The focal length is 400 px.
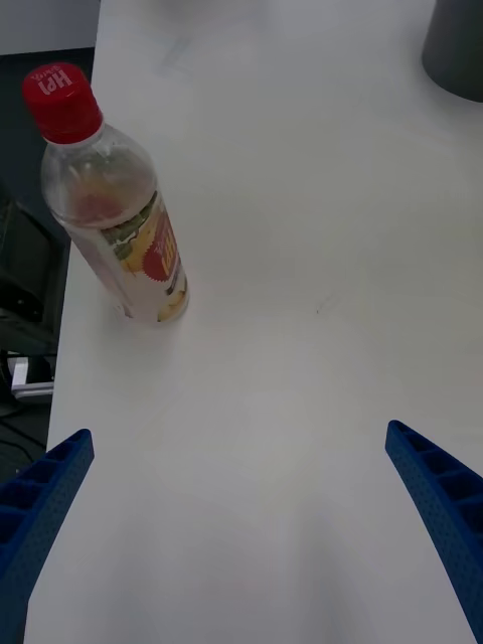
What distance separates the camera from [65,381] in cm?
32.6

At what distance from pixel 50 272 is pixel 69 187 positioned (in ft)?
1.325

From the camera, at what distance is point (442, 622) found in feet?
0.849

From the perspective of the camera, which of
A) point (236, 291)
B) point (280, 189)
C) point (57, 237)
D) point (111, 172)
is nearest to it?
point (111, 172)

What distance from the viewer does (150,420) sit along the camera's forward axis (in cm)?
31.6

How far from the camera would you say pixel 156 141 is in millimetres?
444

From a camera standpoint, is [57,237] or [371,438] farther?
[57,237]

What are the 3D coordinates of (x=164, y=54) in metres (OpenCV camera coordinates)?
(-0.095, -0.353, 0.510)

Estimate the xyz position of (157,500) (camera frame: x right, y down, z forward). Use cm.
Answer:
(-5.9, 13.0, 29.1)

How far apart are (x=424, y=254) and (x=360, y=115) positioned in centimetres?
19.8

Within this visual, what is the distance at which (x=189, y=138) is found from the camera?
447mm

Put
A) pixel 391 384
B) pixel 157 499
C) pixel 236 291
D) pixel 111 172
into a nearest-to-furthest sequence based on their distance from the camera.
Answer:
pixel 111 172 → pixel 157 499 → pixel 391 384 → pixel 236 291

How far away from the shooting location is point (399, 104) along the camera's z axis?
1.514 ft

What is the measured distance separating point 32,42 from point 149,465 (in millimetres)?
2080

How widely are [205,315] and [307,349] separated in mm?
94

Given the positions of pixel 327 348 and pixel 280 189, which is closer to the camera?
pixel 327 348

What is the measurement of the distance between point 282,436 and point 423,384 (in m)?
0.124

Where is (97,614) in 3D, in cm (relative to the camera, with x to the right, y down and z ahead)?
(-9.3, 19.3, 26.0)

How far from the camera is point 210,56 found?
1.673 feet

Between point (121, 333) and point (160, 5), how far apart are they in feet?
1.673

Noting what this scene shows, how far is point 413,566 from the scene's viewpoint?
273 mm

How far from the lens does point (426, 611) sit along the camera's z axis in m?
0.262

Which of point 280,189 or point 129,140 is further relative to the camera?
point 280,189
